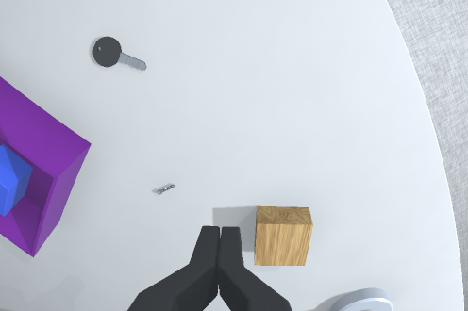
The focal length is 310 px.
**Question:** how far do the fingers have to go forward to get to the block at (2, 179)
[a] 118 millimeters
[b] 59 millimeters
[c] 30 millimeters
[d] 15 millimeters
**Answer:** [a]

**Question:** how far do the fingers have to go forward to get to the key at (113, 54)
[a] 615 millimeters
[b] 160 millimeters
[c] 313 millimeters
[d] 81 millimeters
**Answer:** [b]

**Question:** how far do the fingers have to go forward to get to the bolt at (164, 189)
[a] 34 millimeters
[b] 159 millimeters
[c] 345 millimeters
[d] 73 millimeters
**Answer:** [b]

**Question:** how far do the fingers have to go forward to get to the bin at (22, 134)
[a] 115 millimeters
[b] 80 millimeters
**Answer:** [a]

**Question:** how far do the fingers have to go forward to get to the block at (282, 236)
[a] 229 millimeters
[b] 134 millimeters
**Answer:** [b]

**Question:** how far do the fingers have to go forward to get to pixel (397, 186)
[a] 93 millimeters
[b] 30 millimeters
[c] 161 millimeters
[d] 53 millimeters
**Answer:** [c]

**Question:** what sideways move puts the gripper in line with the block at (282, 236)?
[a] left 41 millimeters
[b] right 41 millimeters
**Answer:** [b]

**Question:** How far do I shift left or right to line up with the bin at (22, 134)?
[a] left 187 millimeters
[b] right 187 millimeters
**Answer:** [a]

